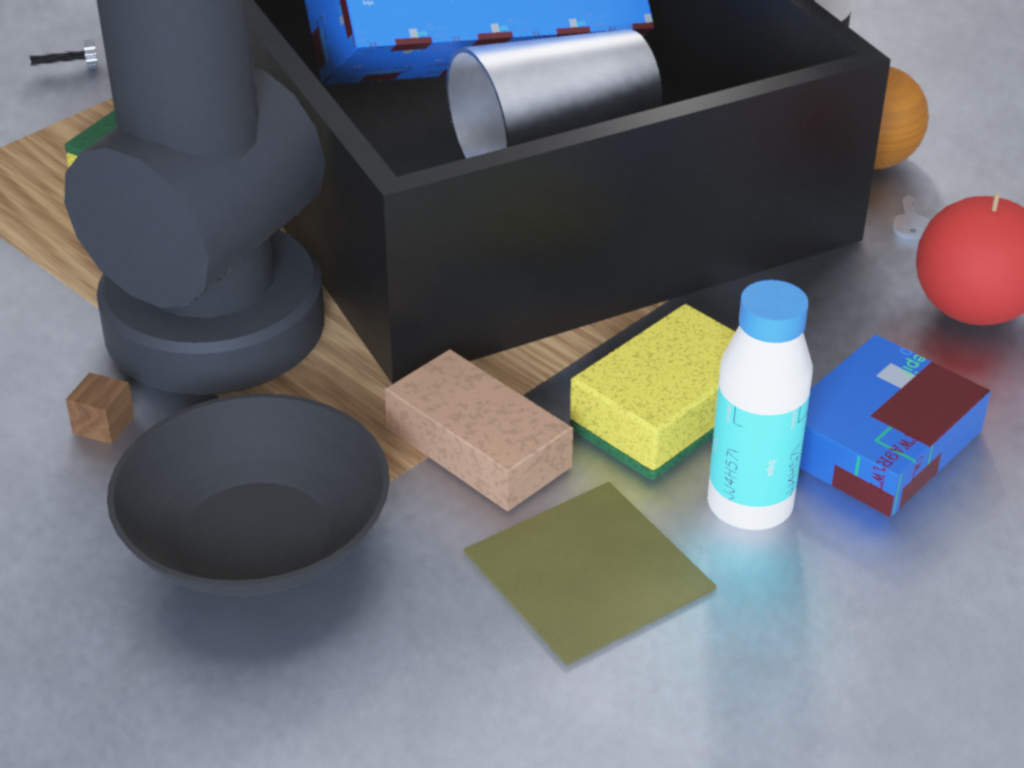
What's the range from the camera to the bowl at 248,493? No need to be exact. Depth: 892 millimeters.
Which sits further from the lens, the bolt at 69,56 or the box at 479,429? The bolt.
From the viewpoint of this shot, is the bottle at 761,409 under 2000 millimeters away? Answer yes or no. yes
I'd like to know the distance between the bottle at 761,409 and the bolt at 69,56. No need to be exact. approx 598 millimeters
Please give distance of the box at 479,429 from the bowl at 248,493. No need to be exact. The distance is about 118 millimeters.
